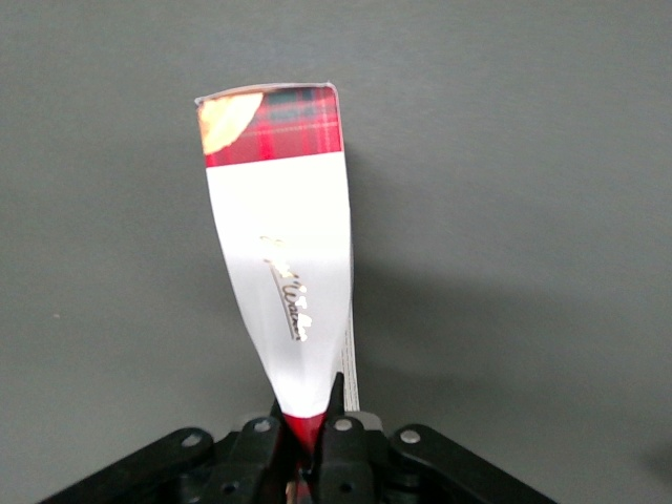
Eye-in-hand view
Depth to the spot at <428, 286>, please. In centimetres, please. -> 21.4
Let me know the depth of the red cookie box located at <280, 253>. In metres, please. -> 0.105
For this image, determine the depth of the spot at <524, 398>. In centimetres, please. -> 22.0
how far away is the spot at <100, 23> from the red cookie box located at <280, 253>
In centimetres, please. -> 18.9
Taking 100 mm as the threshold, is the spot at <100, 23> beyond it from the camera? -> yes
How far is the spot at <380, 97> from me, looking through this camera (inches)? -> 7.9
